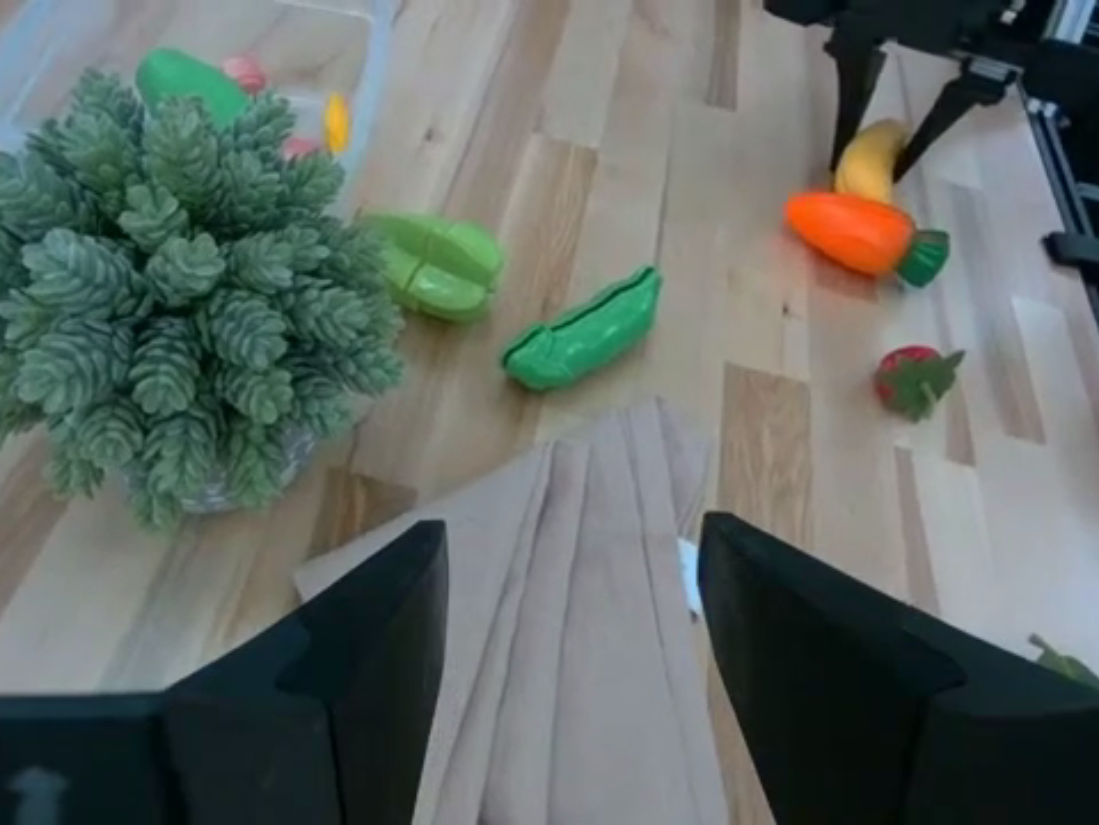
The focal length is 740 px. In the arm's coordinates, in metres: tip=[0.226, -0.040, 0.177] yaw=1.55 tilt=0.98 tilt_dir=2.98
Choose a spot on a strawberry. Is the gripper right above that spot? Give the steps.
Strawberry: pixel (914, 370)
Going straight down, the gripper lands at: (430, 780)
Offset right in the image ≈ 0.226 m
Offset up in the image ≈ 0.185 m
Image right, in the arm's axes = (cos(yaw), sin(yaw)) = (cos(1.55), sin(1.55)) = (0.021, 1.000)
Image up, in the arm's axes = (-sin(yaw), cos(yaw)) = (-1.000, 0.021)
Move = offset right * image right + offset up * image up = 0.226 * (0.021, 1.000) + 0.185 * (-1.000, 0.021) = (-0.180, 0.230) m
New position = tip + move = (0.226, -0.040) + (-0.180, 0.230) = (0.046, 0.190) m
Distance to move = sqrt((-0.180)^2 + 0.230^2) = 0.292 m
Lined up (within 0.02 m)? 0.292 >= 0.02, so no
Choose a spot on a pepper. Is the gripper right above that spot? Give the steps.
Pepper: pixel (573, 344)
Going straight down, the gripper lands at: (430, 780)
Offset right in the image ≈ 0.053 m
Offset up in the image ≈ 0.180 m
Image right, in the arm's axes = (cos(yaw), sin(yaw)) = (cos(1.55), sin(1.55)) = (0.021, 1.000)
Image up, in the arm's axes = (-sin(yaw), cos(yaw)) = (-1.000, 0.021)
Move = offset right * image right + offset up * image up = 0.053 * (0.021, 1.000) + 0.180 * (-1.000, 0.021) = (-0.179, 0.057) m
New position = tip + move = (0.226, -0.040) + (-0.179, 0.057) = (0.047, 0.017) m
Distance to move = sqrt((-0.179)^2 + 0.057^2) = 0.188 m
Lined up (within 0.02 m)? 0.188 >= 0.02, so no
